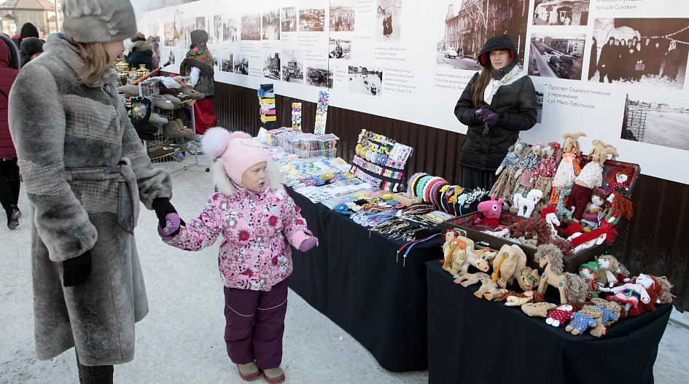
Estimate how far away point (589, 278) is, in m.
2.023
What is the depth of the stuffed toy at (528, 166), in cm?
266.8
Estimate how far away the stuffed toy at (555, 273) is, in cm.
192.4
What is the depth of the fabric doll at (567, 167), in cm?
250.0
